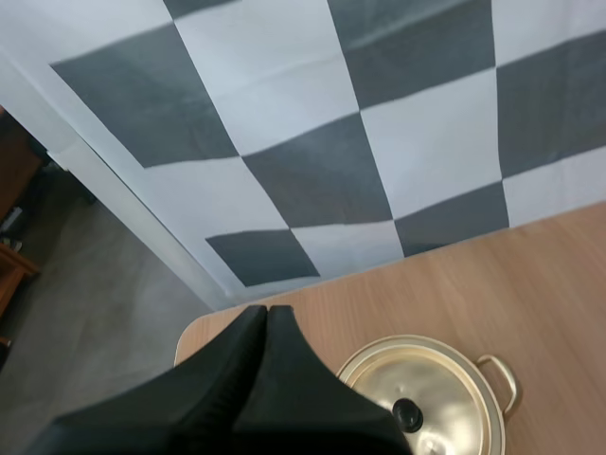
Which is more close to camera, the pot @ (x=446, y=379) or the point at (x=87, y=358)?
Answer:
That would be the pot @ (x=446, y=379).
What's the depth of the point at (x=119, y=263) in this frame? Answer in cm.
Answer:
Looks like 204.0 cm.
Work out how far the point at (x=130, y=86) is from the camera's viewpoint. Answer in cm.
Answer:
That's 40.2 cm.
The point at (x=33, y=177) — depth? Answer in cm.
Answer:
It's roughly 284.9 cm from the lens.
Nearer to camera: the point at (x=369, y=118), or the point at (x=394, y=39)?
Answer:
The point at (x=394, y=39) is nearer the lens.
